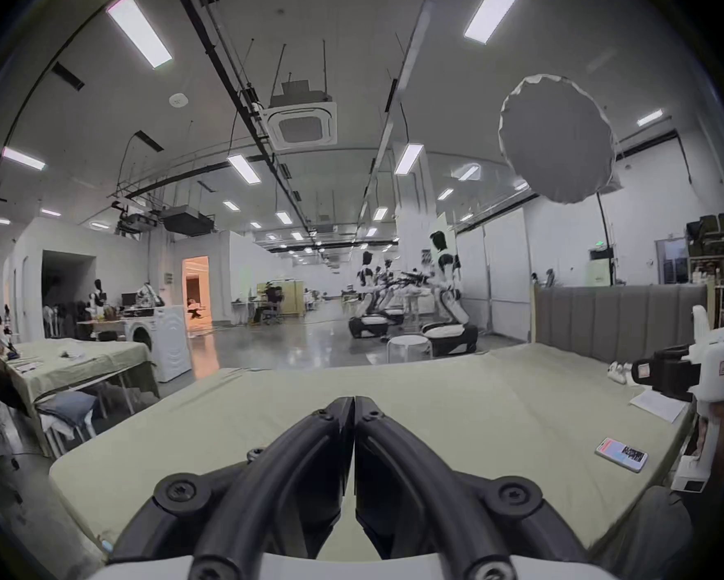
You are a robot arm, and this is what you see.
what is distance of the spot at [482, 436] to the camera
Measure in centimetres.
47.4

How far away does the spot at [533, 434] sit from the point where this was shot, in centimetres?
41.7

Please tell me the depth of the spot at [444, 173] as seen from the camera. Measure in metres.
7.543

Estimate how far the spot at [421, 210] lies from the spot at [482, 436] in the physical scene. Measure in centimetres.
672.5

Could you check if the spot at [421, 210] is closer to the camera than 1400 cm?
yep

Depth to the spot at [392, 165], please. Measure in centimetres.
669.3

